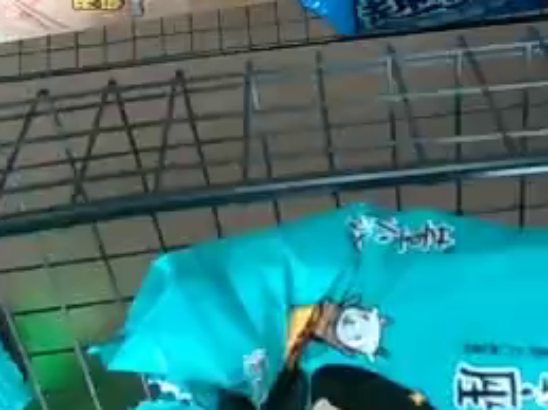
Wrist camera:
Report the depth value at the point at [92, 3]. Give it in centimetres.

32.5 cm.

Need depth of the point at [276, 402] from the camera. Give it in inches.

5.5 in.

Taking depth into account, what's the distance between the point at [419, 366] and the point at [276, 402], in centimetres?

2.9 cm.

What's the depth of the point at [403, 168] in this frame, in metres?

0.115 m.

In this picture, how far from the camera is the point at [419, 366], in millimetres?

151 mm.

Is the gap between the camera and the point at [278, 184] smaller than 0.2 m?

Yes.

